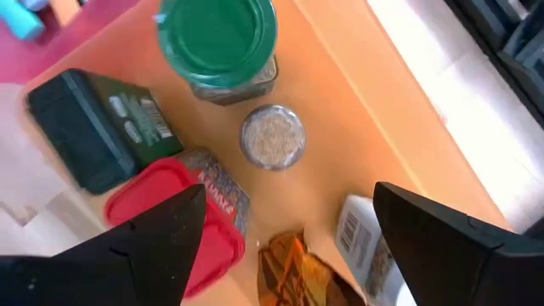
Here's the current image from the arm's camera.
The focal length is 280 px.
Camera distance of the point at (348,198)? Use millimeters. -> Its depth is about 211 millimeters.
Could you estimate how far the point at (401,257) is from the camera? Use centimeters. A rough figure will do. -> I'd say 10 centimeters.
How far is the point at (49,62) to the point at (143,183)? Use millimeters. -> Looks like 151 millimeters.
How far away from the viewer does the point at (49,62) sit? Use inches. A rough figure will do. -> It's roughly 8 inches from the lens.
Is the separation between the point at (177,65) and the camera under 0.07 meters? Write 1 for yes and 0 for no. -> 0
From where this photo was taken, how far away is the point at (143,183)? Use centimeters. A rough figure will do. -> About 13 centimeters.
